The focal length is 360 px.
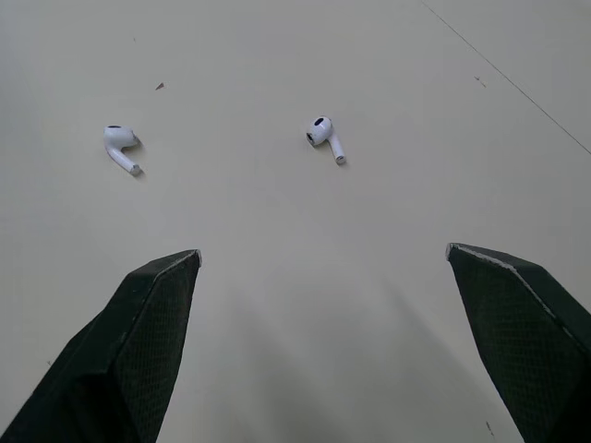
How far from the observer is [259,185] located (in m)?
0.20

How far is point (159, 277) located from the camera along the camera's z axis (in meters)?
0.07

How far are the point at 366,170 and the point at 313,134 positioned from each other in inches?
1.48

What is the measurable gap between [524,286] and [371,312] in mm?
96

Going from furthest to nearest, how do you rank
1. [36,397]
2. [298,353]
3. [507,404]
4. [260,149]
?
[260,149]
[298,353]
[507,404]
[36,397]

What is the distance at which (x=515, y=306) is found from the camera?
0.236ft

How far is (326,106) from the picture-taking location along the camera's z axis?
229mm

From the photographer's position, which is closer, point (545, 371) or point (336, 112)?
point (545, 371)

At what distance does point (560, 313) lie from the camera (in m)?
0.06

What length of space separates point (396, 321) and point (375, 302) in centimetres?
1.3

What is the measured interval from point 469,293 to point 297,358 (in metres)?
0.07

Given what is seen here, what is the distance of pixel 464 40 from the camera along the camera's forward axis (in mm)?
276

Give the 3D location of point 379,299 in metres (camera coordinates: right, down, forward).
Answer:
(0.038, 0.035, 0.165)

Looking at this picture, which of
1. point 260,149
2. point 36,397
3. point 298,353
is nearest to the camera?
point 36,397

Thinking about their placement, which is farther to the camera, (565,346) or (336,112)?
(336,112)

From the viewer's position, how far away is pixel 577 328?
59 mm

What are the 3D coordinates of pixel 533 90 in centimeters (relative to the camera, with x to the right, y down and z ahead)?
(17.3, -9.8, 25.9)

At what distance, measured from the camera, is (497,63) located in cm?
26.8

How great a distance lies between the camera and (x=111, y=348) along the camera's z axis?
5.9cm

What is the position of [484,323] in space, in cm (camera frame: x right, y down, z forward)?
(4.5, 2.4, 8.5)

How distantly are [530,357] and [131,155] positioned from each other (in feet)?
0.67

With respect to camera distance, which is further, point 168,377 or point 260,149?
point 260,149

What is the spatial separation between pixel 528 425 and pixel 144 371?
0.243 feet
